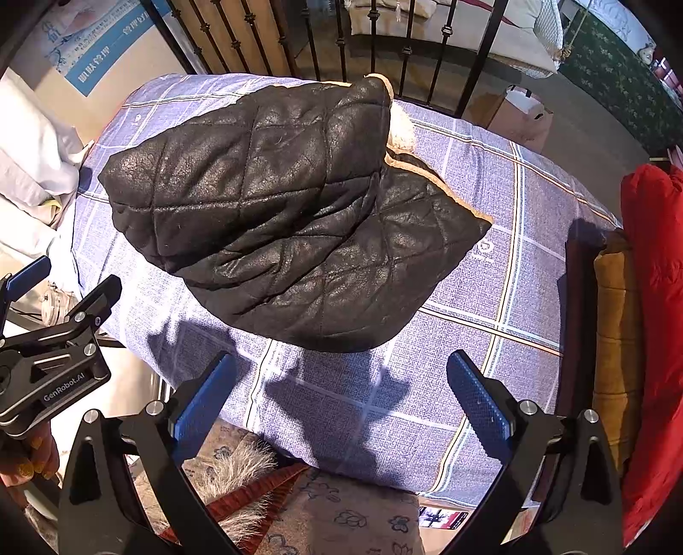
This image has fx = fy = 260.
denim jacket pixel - Not in this picture
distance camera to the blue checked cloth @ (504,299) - 32.8 cm
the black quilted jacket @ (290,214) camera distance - 19.5 cm
